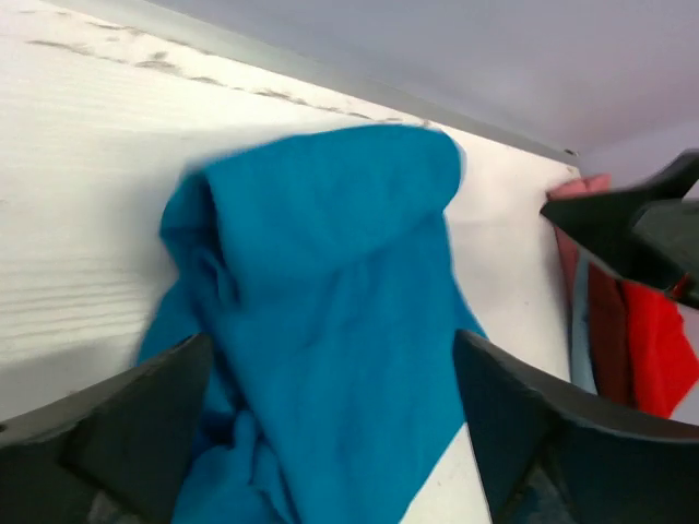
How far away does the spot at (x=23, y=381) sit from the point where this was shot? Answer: 15.8 cm
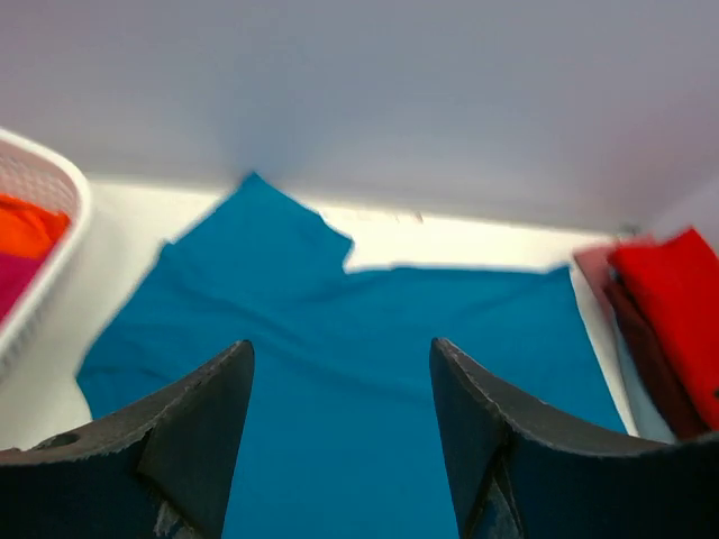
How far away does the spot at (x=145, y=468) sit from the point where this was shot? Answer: 7.3 cm
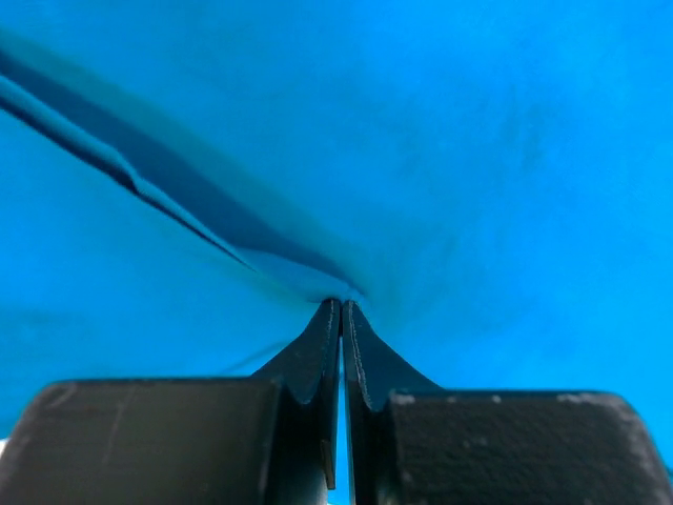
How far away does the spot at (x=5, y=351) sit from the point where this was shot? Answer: 17.3 cm
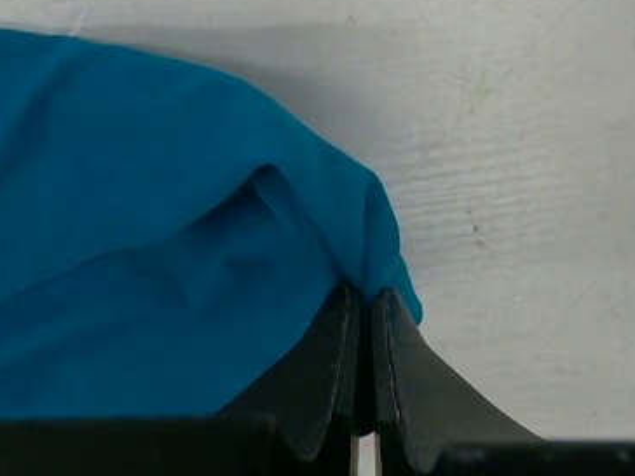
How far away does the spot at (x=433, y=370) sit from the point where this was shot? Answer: 9.7 cm
